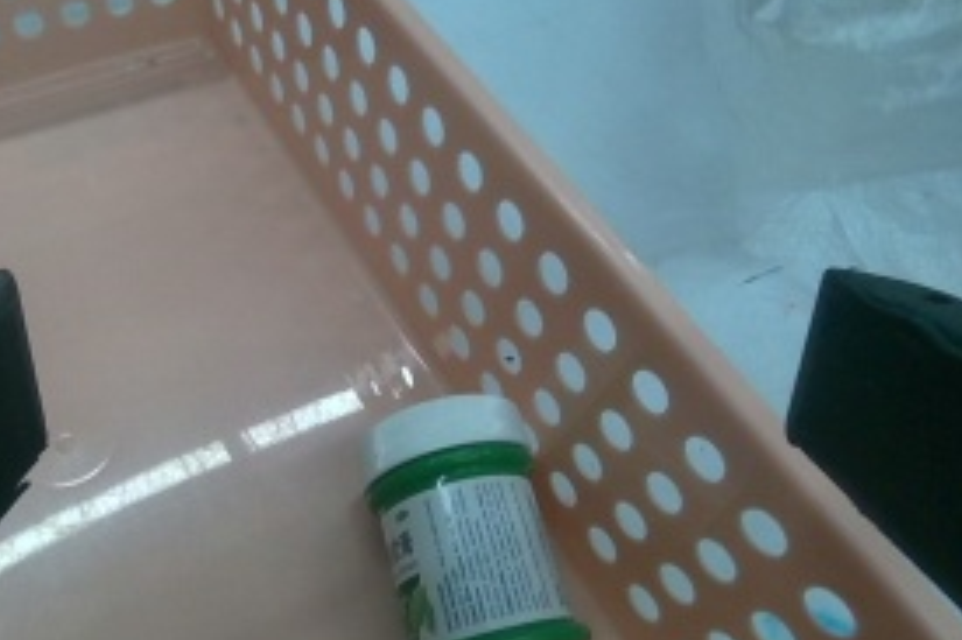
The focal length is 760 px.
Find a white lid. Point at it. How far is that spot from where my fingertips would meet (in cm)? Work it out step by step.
Where the fingertips would meet: pixel (412, 310), depth: about 10.8 cm
White lid: pixel (449, 431), depth: about 16.1 cm
Ahead = object depth - fingertip depth = 16.1 - 10.8 = 5.3 cm
Right of the fingertips: about 1.0 cm
Down from the fingertips: about 2.3 cm
Straight-line distance = sqrt(ahead^2 + right^2 + down^2) = sqrt(5.3^2 + 1.0^2 + 2.3^2) = 5.9 cm
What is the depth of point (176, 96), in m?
0.258
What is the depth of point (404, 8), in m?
0.167
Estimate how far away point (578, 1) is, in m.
0.308
